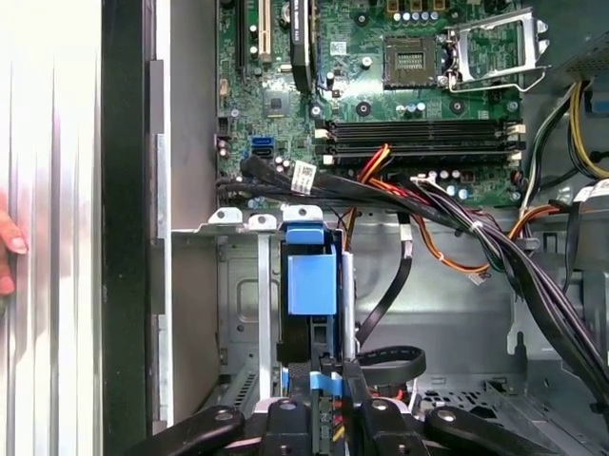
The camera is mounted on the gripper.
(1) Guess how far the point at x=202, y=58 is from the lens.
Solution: 28.0 centimetres
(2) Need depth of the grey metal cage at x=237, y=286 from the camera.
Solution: 32.0 centimetres
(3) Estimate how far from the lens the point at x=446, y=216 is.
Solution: 24.7 centimetres
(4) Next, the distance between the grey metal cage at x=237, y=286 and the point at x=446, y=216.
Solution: 17.6 centimetres
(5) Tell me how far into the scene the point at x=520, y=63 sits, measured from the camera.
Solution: 28.5 centimetres
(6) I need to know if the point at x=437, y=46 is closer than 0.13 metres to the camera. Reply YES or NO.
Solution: NO
